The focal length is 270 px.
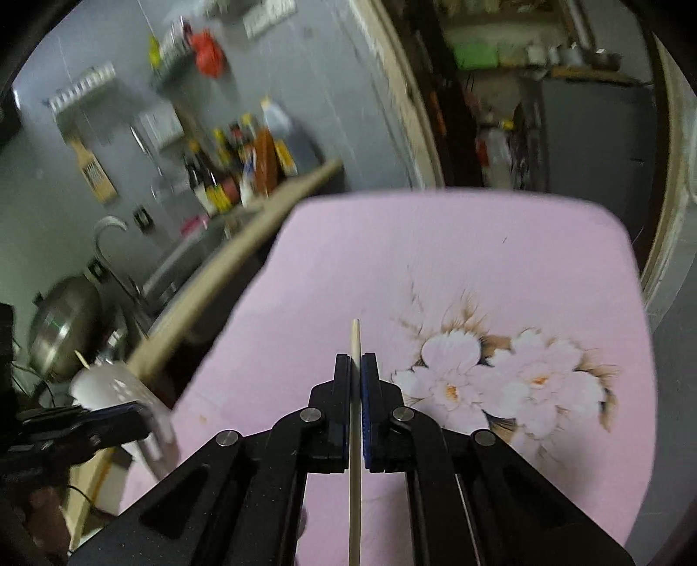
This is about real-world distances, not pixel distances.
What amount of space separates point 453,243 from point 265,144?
57.6cm

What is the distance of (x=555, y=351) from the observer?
159 millimetres

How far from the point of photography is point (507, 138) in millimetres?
1095

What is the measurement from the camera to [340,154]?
2.186 feet

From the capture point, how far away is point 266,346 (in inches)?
11.18

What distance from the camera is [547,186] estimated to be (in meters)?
0.769

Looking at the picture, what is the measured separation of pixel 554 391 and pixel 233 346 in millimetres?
332

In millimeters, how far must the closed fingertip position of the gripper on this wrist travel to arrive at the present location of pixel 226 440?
78

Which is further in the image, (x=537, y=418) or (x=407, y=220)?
(x=407, y=220)

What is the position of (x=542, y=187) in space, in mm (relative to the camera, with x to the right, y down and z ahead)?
(841, -464, 883)

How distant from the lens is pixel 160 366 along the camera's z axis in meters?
0.369

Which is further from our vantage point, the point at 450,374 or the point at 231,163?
the point at 231,163

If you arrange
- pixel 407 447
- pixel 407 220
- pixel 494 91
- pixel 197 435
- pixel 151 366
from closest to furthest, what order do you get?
pixel 407 447 → pixel 197 435 → pixel 407 220 → pixel 151 366 → pixel 494 91

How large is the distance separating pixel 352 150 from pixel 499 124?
1271 mm

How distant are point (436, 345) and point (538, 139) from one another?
3.512 ft

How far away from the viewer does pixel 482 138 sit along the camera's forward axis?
1.146 meters

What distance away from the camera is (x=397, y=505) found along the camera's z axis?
0.129 meters

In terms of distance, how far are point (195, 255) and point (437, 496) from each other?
91.7 centimetres

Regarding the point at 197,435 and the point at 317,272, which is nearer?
the point at 197,435

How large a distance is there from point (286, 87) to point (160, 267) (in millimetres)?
701

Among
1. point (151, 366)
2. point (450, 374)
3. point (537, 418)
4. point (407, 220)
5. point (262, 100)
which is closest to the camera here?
point (537, 418)

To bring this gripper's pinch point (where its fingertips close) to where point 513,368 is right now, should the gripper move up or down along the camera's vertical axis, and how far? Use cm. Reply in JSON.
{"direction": "down", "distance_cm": 2.0}

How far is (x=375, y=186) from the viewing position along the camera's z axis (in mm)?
700

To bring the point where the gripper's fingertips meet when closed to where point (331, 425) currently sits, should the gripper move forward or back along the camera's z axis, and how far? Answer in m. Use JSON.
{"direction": "back", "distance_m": 0.057}

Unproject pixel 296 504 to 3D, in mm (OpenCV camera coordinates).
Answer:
(-12, 48, 46)

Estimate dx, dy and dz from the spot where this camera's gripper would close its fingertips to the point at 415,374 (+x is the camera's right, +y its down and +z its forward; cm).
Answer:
(5.0, 2.7, 7.1)

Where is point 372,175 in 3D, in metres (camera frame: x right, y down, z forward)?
(0.059, -0.320, 0.679)
